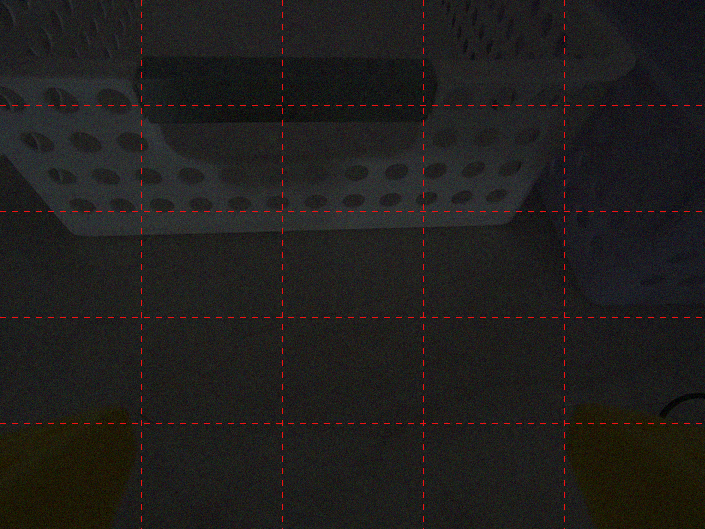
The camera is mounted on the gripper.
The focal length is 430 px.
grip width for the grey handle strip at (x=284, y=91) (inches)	0.7
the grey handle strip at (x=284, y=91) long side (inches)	3.1
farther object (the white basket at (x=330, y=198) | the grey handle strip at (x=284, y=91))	white basket
